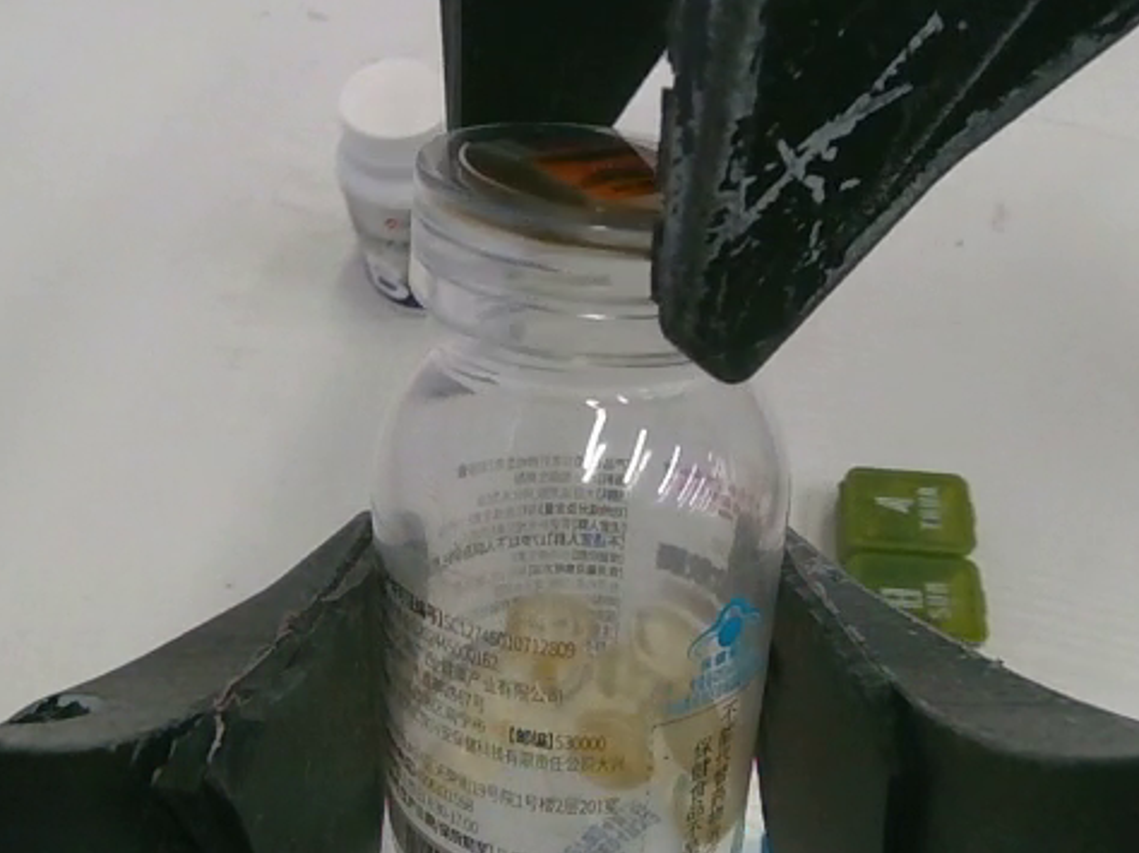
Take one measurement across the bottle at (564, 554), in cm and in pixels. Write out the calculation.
Actual size ≈ 4.8 cm
Edge pixels: (375, 528), (775, 584)
Apparent size = √((775 - 375)² + (584 - 528)²) = 404 px
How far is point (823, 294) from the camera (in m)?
0.086
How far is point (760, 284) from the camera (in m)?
0.081
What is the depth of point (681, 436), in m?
0.099
